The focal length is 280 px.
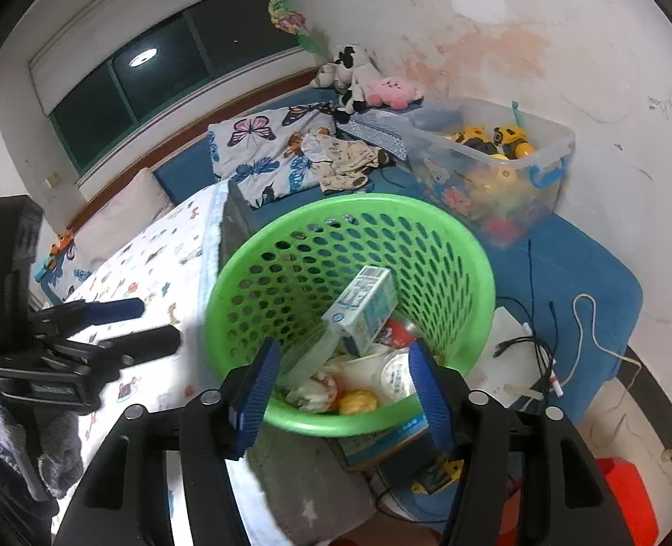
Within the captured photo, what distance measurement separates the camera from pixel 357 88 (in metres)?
0.99

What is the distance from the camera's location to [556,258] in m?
0.49

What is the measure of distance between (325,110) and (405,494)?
4.499 feet

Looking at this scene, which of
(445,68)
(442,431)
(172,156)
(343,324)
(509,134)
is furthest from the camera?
(172,156)

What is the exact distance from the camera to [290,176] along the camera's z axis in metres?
1.06

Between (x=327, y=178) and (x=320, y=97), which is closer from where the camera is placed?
(x=327, y=178)

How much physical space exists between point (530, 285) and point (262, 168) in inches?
42.07

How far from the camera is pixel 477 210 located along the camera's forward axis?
57.3cm

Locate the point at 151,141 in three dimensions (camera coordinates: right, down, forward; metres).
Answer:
(-1.329, -0.937, 1.486)

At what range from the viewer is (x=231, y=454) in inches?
2.37

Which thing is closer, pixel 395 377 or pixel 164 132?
pixel 395 377

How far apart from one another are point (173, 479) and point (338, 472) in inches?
8.18

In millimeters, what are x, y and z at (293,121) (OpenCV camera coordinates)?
(-196, -676, 1092)

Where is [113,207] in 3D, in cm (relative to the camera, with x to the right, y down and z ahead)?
(-107.8, -31.6, 98.7)

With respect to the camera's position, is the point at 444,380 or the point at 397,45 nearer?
the point at 444,380

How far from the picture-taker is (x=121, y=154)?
142.6cm

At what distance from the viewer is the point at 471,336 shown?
0.573ft

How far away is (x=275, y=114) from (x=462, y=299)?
118.2 cm

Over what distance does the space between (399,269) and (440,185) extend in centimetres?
41.7

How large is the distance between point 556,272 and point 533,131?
36.2 centimetres

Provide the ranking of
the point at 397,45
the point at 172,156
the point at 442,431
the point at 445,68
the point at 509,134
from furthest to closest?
the point at 172,156 → the point at 397,45 → the point at 445,68 → the point at 509,134 → the point at 442,431

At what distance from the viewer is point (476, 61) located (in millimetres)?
556

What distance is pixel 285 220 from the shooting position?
1.079 feet
